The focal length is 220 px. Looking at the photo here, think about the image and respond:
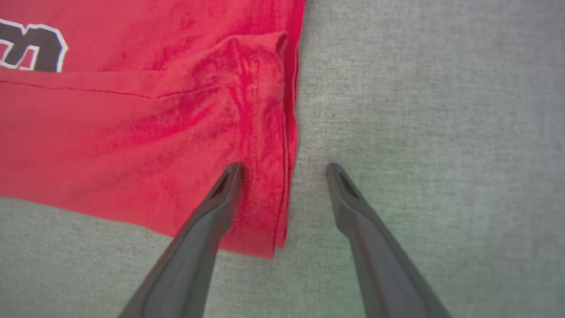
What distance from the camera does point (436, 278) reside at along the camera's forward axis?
96mm

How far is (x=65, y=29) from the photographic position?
4.73 inches

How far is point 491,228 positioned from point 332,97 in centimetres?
9.4

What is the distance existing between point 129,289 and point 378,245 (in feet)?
0.443

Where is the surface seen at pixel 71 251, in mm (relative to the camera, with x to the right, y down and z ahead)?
(-125, 57, 121)

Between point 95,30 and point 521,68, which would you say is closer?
point 521,68

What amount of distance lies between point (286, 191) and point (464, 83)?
0.317ft

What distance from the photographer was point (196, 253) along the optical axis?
64 millimetres

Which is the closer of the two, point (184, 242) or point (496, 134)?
point (184, 242)

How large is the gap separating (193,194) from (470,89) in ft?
0.463

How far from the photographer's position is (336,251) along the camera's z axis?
3.99 inches

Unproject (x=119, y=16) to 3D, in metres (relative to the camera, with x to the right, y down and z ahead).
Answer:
(-0.090, -0.077, 0.115)

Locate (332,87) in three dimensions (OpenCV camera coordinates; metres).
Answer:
(0.024, -0.033, 0.103)

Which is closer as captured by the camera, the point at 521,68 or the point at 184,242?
the point at 184,242

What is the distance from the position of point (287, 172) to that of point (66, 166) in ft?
0.416

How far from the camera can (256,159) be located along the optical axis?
0.104 m

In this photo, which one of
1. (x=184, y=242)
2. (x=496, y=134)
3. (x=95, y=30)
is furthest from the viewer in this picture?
(x=95, y=30)

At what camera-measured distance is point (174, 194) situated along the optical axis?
0.364 ft

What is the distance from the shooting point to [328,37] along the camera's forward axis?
0.342 feet

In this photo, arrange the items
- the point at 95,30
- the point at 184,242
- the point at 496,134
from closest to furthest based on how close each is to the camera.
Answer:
the point at 184,242 → the point at 496,134 → the point at 95,30

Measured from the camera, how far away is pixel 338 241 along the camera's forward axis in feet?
0.332

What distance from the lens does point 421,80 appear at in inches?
3.88

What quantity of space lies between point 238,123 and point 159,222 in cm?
6.8
